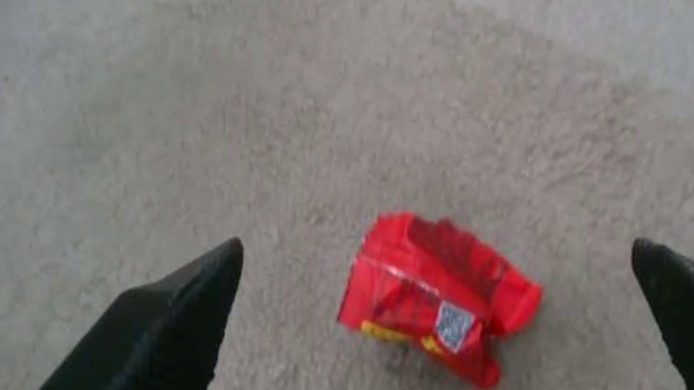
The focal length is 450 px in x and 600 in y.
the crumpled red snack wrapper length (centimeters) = 7.1
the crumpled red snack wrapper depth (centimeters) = 17.1
